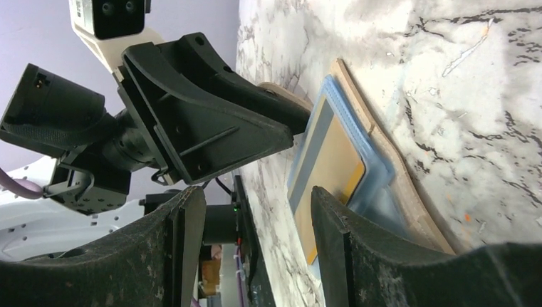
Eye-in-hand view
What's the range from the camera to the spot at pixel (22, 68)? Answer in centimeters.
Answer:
58.1cm
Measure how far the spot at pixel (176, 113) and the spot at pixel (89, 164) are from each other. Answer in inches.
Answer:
5.4in
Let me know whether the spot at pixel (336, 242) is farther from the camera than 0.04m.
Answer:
Yes
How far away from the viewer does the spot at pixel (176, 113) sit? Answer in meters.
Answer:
0.212m
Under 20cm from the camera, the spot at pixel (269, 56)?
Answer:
No
